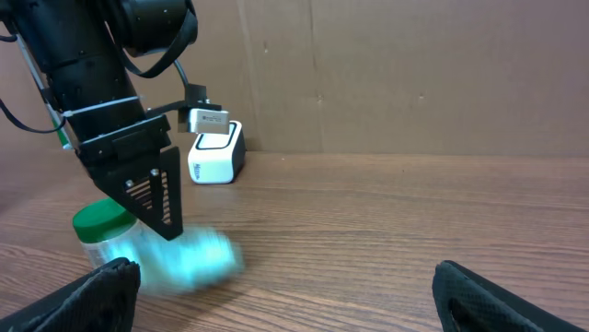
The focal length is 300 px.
1. Guess how far point (x=73, y=196) is from the lens. Reply in plain English.
The distance between the camera and point (x=73, y=196) comes out to 23.7 inches.
2. Find the distance between point (x=232, y=133) and the camera. Reply in plain English.
The estimated depth of point (x=232, y=133) from the camera is 23.5 inches.
3. Checking: how far is point (x=544, y=164) from my camera right now? Reply in plain English.
The distance from the camera to point (x=544, y=164) is 19.6 inches.
4. In this image, which is closer: point (x=542, y=70) or point (x=100, y=155)? Reply in plain English.
For point (x=542, y=70) versus point (x=100, y=155), closer to the camera is point (x=100, y=155).
5. Distance from camera: which is greater, point (x=490, y=128) or point (x=235, y=231)? Reply in plain English.
Comparing point (x=490, y=128) with point (x=235, y=231), the object at greater depth is point (x=490, y=128).
6. Measure how far point (x=544, y=164) and point (x=73, y=196) are from each other. Reply in plain English.
Taking depth into account, point (x=544, y=164) and point (x=73, y=196) are 34.6 inches apart.
7. Kindly provide the distance between point (x=235, y=231) and point (x=232, y=133). Reply in plain English.
In the real scene, point (x=235, y=231) and point (x=232, y=133) are separated by 9.2 inches, point to point.
